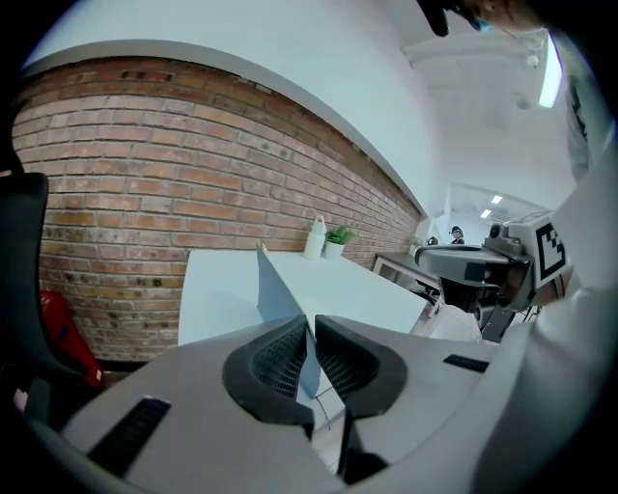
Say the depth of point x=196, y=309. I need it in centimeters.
24.7 centimeters

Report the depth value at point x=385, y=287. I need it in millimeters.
614 millimeters

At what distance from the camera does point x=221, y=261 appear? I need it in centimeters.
47.5 centimeters

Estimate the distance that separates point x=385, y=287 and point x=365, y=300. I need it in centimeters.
21.4 centimeters

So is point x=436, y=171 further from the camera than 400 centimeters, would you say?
no

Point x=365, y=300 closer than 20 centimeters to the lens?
no

